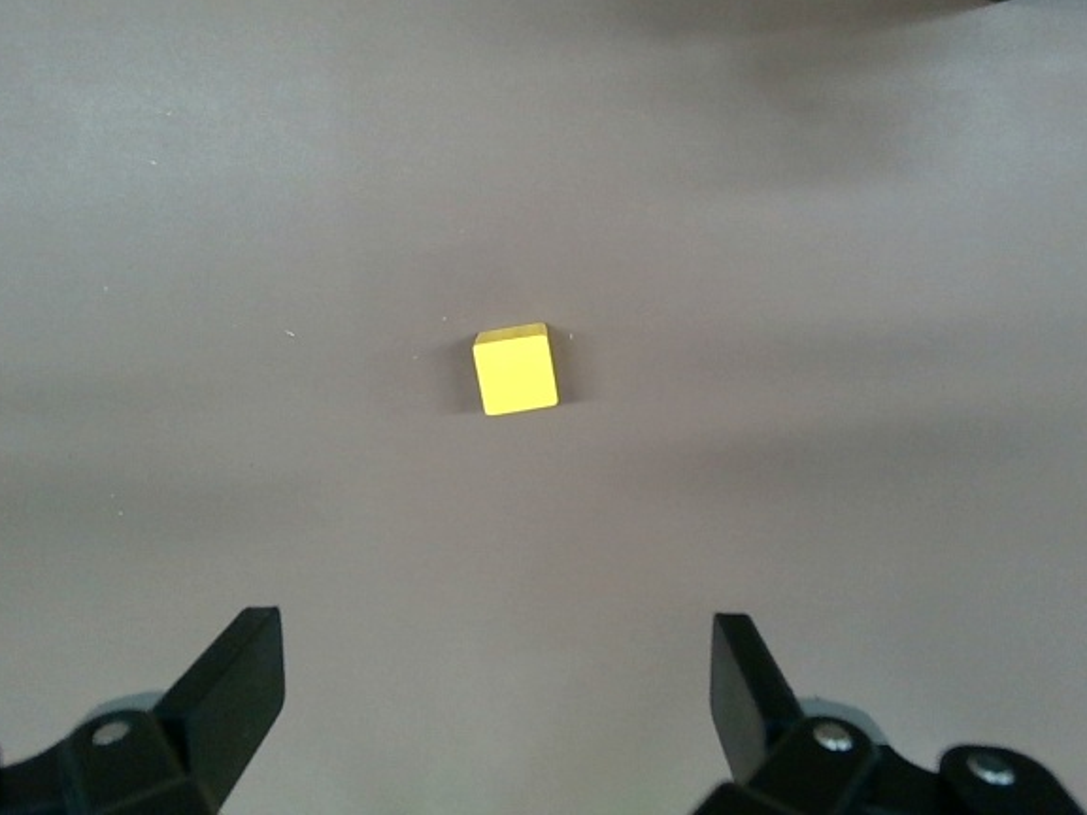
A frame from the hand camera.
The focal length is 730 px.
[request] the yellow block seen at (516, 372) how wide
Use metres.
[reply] 0.048
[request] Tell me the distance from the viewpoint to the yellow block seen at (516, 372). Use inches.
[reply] 18.9
